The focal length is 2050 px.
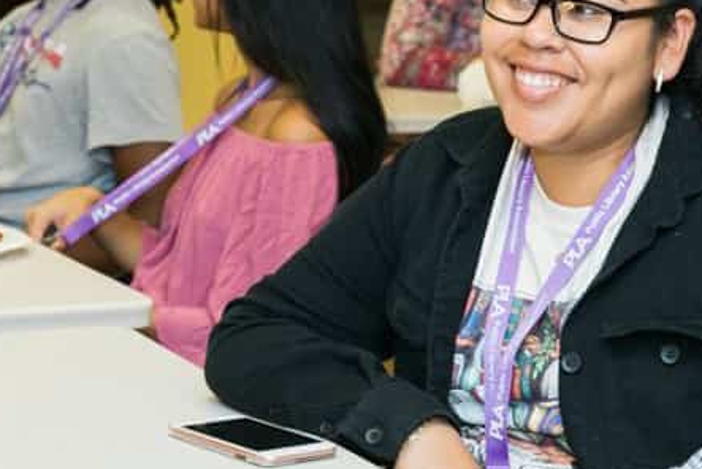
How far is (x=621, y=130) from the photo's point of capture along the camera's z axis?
2.30 metres

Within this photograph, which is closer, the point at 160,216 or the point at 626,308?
the point at 626,308

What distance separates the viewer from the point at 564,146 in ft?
7.48

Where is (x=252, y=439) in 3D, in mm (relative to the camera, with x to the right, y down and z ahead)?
(-97, 203, 2057)

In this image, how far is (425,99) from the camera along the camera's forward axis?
4.73 metres

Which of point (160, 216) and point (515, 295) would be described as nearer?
point (515, 295)

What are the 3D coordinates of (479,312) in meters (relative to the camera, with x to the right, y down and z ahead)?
(0.14, 0.09, 2.27)

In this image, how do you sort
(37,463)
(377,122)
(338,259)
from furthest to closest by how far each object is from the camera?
(377,122), (338,259), (37,463)

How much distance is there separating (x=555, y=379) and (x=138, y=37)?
1.95 m

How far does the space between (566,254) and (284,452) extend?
403 mm

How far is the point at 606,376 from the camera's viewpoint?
7.09ft

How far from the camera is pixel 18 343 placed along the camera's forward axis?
254 centimetres

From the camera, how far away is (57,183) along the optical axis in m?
4.06

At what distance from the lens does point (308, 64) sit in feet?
10.5

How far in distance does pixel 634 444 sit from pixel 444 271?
0.99 feet

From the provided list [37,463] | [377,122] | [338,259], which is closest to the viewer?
[37,463]

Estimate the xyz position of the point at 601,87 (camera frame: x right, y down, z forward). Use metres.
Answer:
(0.28, -0.16, 2.26)

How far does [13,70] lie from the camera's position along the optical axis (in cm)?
411

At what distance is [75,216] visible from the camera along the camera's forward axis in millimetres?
3469

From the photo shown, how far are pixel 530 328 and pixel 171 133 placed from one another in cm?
186

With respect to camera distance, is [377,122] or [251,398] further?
[377,122]

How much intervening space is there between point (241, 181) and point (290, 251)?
0.14 metres

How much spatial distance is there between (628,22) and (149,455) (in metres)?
0.71
